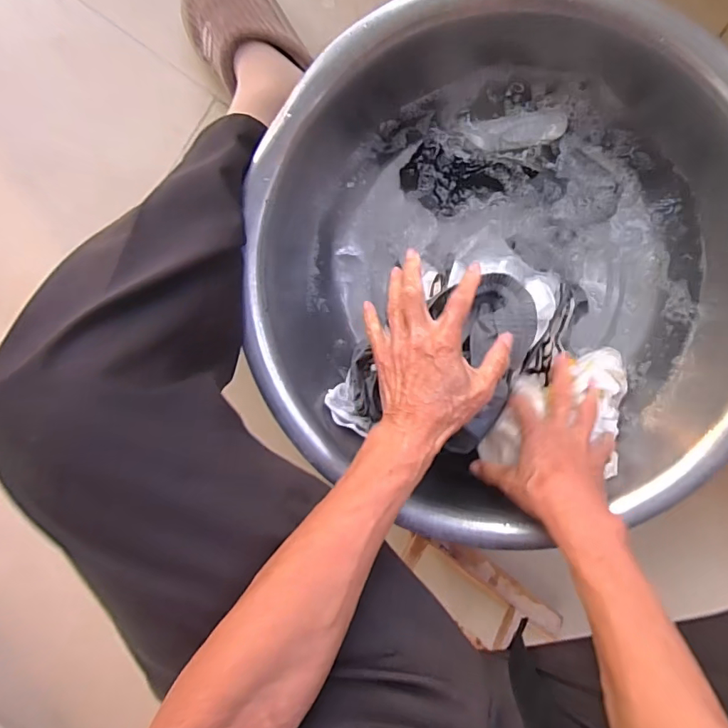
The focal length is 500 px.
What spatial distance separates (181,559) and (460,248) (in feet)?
1.435

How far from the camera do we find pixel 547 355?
572mm

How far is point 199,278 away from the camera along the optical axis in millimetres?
453

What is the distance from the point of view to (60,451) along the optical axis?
1.205 ft

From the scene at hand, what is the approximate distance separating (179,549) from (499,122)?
55.4 cm

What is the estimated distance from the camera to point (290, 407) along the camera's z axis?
1.846ft

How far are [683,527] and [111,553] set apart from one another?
2.209ft

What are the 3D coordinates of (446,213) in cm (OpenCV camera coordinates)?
(10.1, -18.2, 58.2)

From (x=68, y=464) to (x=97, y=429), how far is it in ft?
0.093

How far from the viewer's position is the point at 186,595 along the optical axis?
42.8 centimetres

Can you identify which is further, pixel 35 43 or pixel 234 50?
pixel 35 43

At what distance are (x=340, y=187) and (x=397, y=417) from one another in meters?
0.323

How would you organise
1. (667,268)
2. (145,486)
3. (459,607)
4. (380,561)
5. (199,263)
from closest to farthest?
(145,486), (199,263), (380,561), (667,268), (459,607)

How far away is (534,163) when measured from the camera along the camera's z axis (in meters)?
0.566

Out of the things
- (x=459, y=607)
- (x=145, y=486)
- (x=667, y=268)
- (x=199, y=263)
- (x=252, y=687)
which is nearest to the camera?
(x=252, y=687)

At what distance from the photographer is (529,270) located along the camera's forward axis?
57.1 centimetres

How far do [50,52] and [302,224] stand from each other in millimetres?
524

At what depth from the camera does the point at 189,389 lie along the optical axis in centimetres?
42.8

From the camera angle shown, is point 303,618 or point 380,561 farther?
point 380,561

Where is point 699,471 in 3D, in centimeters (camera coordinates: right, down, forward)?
(34.0, 10.7, 48.5)

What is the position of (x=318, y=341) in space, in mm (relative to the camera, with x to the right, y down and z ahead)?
(-57, -32, 662)

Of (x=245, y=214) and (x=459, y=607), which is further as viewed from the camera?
(x=459, y=607)

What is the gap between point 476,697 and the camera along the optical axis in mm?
395
